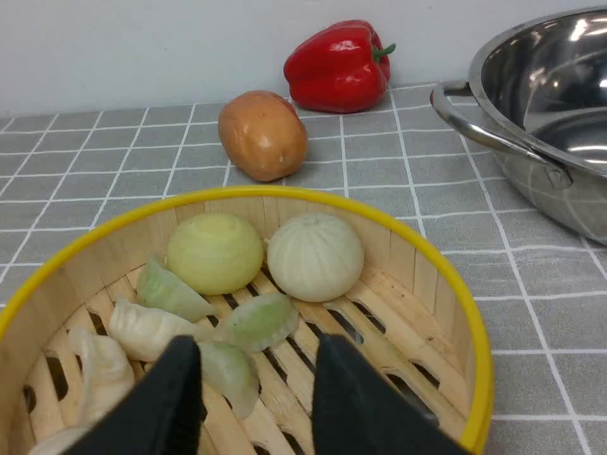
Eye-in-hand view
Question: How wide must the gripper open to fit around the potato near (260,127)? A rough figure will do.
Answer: approx. 6 cm

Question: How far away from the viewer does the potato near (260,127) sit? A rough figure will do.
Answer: approx. 41 cm

